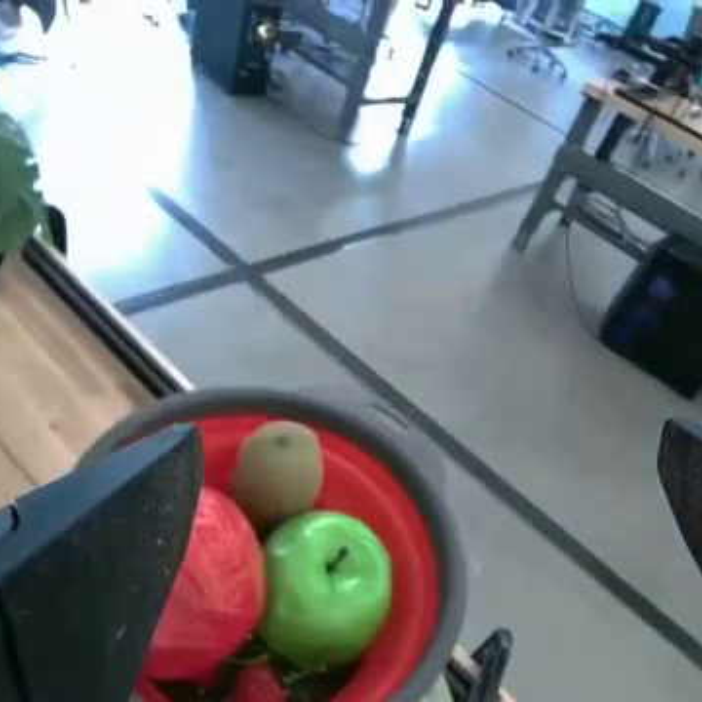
[INFO] required lateral move for the green apple at (x=328, y=578): Left
[INFO] in-hand camera vertical offset from the tool axis to the green apple at (x=328, y=578): Down 16.1 cm
[INFO] the green apple at (x=328, y=578) range from camera: 31.2 cm
